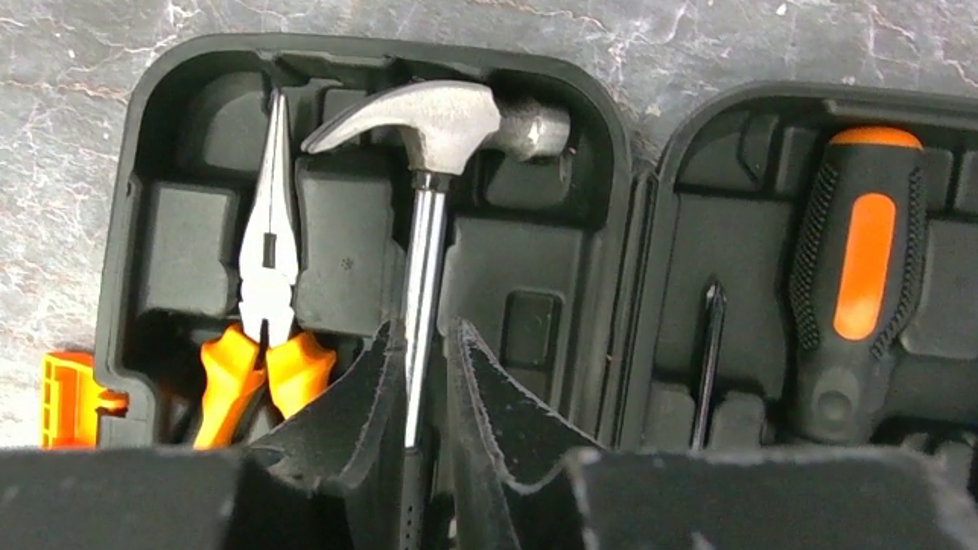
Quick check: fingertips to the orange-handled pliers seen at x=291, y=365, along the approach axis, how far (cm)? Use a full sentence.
In the gripper's forward direction, the gap from the tips to the orange-handled pliers seen at x=291, y=365 measures 1.7 cm.
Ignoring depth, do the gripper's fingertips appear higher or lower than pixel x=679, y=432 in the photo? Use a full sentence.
The gripper's fingertips are higher in the photo.
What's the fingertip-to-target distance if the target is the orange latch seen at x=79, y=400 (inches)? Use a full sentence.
Right now, the orange latch seen at x=79, y=400 is 5.8 in from the gripper tips.
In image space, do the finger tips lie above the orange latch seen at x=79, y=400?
Yes.
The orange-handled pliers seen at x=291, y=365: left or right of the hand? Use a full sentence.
To grasp the orange-handled pliers seen at x=291, y=365, the jaws have to slide left.
